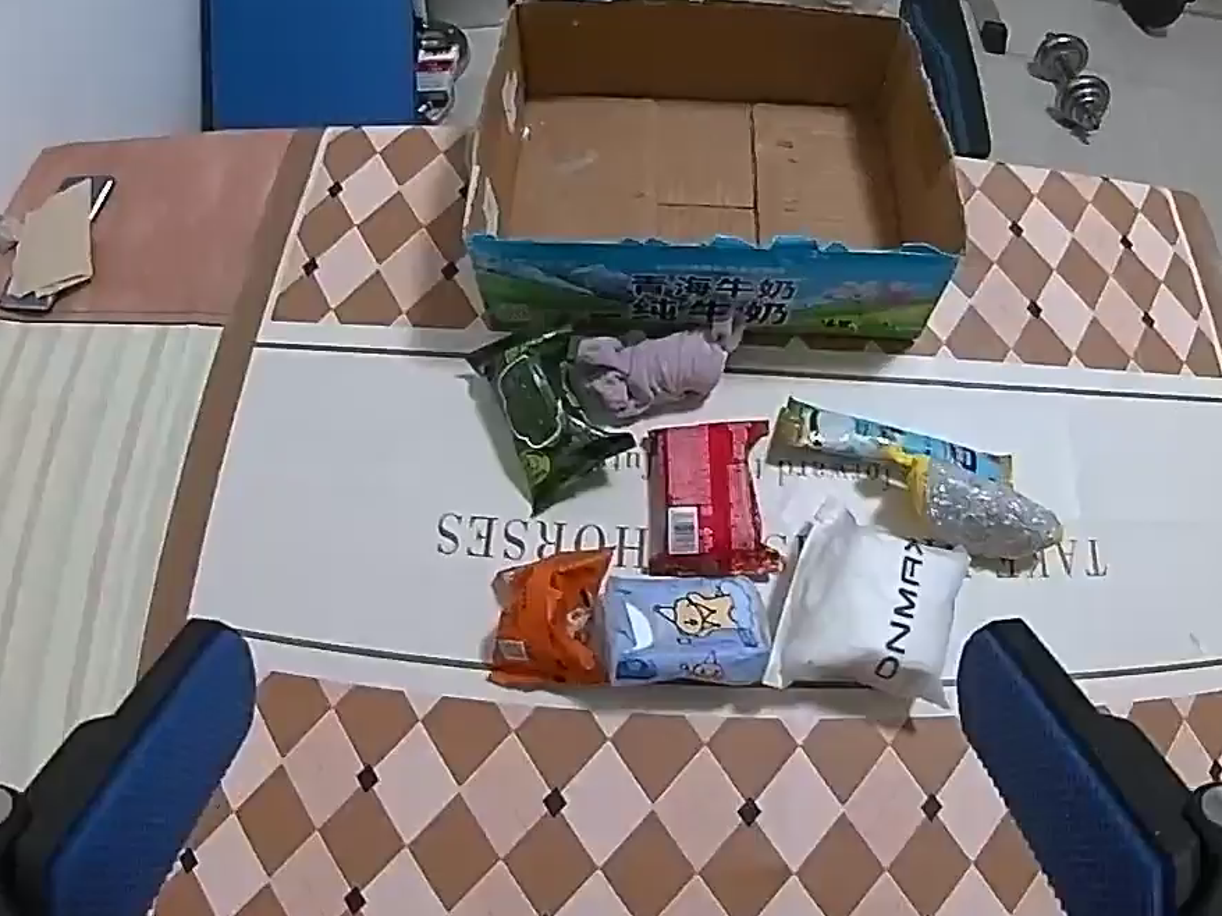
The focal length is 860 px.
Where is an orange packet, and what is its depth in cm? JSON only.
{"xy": [549, 617], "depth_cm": 47.6}
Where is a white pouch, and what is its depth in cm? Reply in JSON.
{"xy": [869, 613], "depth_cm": 46.2}
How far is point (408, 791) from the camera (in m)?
0.464
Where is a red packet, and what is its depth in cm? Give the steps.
Pixel: (707, 496)
Edges: (705, 424), (712, 575)
Size in the image = √((712 − 705)² + (575 − 424)²) = 151 px
Physical size ≈ 9.7 cm
Distance = focal length × physical size / size in the image = 860 × 9.7 / 151 = 55.2 cm
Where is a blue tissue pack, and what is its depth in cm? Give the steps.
Pixel: (685, 628)
Edges: (595, 627), (768, 629)
Size in the image = √((768 − 595)² + (629 − 627)²) = 173 px
Physical size ≈ 10.2 cm
Distance = focal length × physical size / size in the image = 860 × 10.2 / 173 = 50.7 cm
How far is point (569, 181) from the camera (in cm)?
67.5
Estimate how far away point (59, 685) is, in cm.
48.4
